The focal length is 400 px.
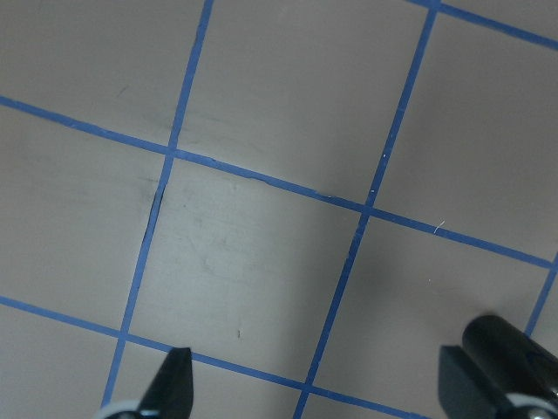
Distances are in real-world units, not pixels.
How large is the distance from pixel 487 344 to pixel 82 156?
512 millimetres

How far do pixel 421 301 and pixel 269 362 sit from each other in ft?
0.669

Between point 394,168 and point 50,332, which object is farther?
point 50,332

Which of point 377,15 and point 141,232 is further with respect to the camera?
point 141,232

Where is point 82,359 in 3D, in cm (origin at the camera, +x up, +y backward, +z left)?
(-19.0, -51.0, 25.4)

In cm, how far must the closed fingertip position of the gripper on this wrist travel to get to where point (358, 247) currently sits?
33.7

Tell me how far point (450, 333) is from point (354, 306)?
0.126m

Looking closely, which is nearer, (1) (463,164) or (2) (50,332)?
(1) (463,164)

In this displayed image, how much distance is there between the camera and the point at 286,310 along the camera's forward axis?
499mm

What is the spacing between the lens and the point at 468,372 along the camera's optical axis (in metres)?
0.124

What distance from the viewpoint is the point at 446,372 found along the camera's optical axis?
0.138 meters

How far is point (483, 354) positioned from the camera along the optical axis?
0.450 m

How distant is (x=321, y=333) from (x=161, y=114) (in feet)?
1.071

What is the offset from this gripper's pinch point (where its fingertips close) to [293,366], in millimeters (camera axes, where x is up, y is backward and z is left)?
(-140, -349, -1)

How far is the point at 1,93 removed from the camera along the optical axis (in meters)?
0.464

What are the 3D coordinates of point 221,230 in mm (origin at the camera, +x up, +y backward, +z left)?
(-25, -485, 73)

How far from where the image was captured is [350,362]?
0.508 m

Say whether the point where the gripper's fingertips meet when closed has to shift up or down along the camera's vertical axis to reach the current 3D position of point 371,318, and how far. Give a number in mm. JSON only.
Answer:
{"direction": "down", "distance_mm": 77}

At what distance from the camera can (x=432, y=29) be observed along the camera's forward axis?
451 mm

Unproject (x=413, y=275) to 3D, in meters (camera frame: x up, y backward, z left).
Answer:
(-0.081, -0.492, -0.159)

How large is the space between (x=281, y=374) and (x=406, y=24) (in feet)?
1.455

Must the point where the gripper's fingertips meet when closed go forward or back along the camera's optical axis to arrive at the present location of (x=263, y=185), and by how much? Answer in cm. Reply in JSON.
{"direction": "forward", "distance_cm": 31.7}

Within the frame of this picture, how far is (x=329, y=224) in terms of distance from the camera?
0.483 m

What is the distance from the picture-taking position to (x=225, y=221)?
0.484 m

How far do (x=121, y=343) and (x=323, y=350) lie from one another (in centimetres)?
25.4
